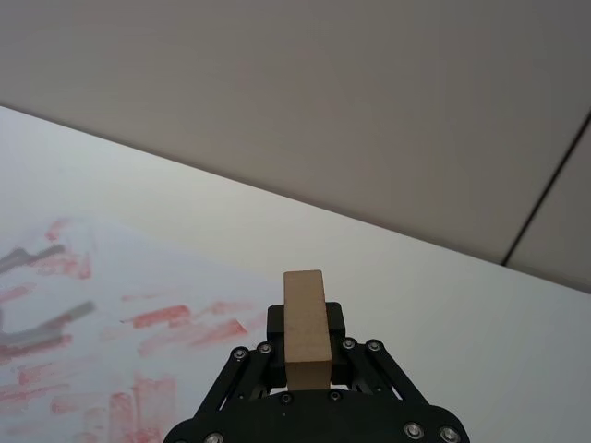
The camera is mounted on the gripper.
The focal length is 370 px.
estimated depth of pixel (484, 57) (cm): 27.5
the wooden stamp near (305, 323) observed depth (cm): 14.6
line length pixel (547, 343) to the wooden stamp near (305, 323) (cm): 26.3
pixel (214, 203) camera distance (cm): 40.7
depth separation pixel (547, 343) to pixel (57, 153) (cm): 15.9
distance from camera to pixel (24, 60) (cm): 48.8
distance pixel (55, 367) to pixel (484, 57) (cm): 38.6
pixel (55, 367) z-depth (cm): 25.0
